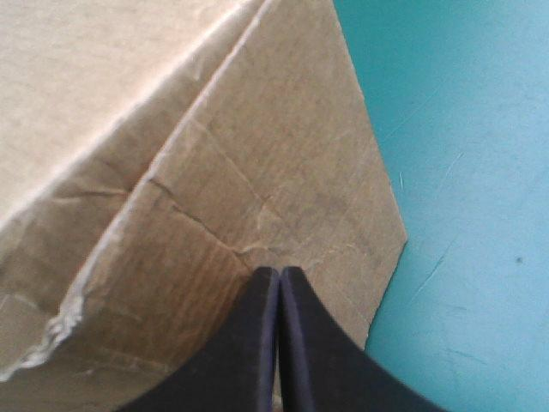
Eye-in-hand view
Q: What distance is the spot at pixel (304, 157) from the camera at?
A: 12.5 cm
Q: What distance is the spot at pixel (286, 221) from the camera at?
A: 12.8 cm
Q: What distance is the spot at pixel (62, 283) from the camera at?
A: 7.5 cm
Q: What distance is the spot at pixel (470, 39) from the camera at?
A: 27.2 cm
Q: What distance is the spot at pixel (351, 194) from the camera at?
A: 15.9 cm
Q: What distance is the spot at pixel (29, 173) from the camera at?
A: 7.3 cm
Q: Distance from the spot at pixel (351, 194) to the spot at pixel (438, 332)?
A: 10.6 cm
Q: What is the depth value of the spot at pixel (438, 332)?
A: 21.7 cm
